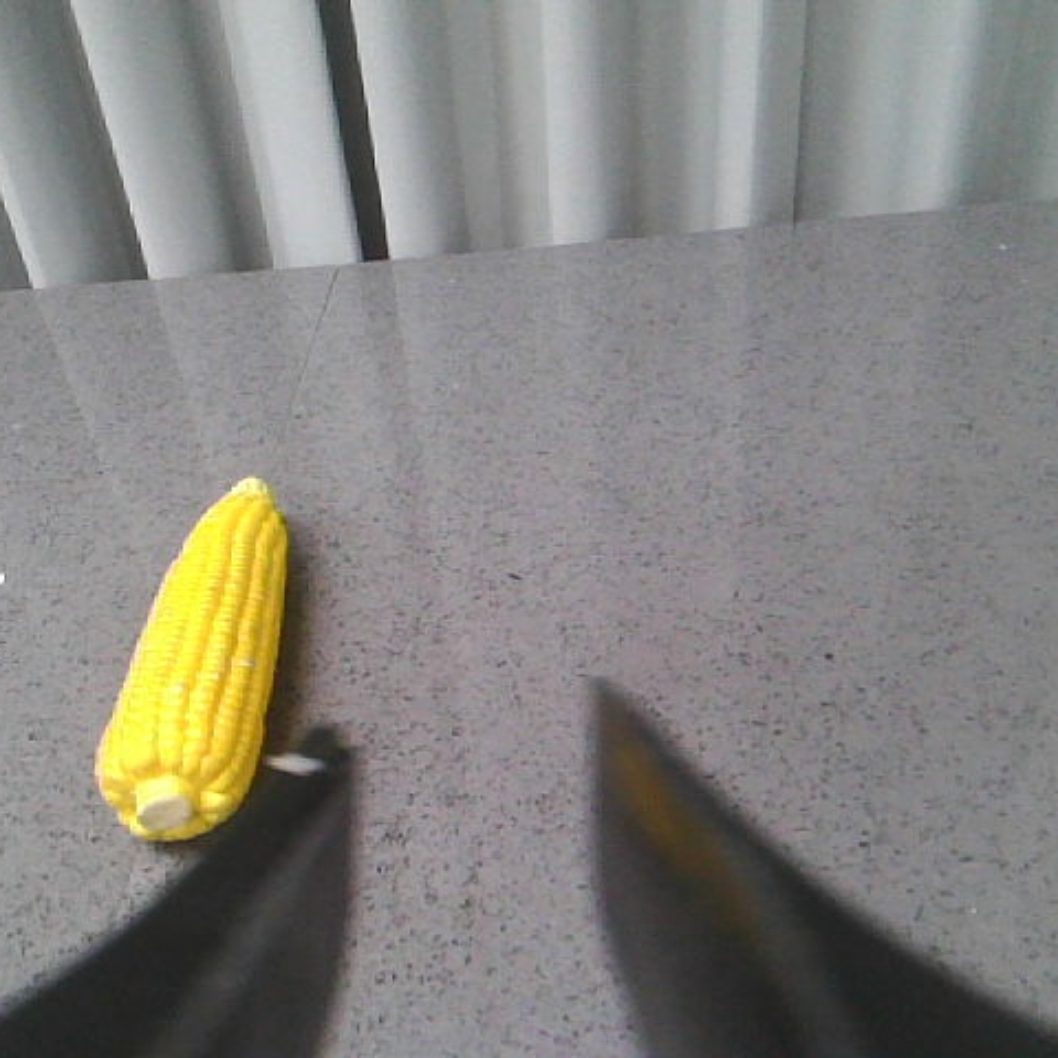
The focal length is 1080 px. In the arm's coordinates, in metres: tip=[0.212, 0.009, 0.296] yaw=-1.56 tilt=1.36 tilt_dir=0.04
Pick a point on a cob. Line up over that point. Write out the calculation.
Cob: pixel (179, 750)
Going straight down, the gripper lands: below the picture
Offset right in the picture ≈ -0.110 m
Offset up in the picture ≈ 0.157 m
Picture right, in the arm's axes = (cos(yaw), sin(yaw)) = (cos(-1.56), sin(-1.56)) = (0.011, -1.000)
Picture up, in the arm's axes = (-sin(yaw), cos(yaw)) = (1.000, 0.011)
Move = offset right × picture right + offset up × picture up = -0.110 × (0.011, -1.000) + 0.157 × (1.000, 0.011) = (0.156, 0.112) m
New position = tip + move = (0.212, 0.009) + (0.156, 0.112) = (0.368, 0.121) m
Distance to move = √(0.156² + 0.112²) = 0.192 m
Lined up to begin with (within 0.02 m)? 0.192 ≥ 0.02, so no
